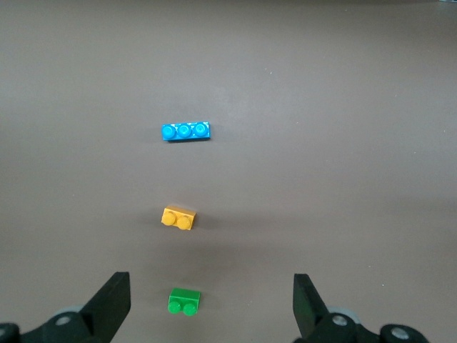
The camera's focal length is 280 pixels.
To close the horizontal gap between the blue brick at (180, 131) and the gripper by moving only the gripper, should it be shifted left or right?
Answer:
Left
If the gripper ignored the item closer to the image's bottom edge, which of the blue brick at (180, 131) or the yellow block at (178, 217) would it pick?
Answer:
The blue brick
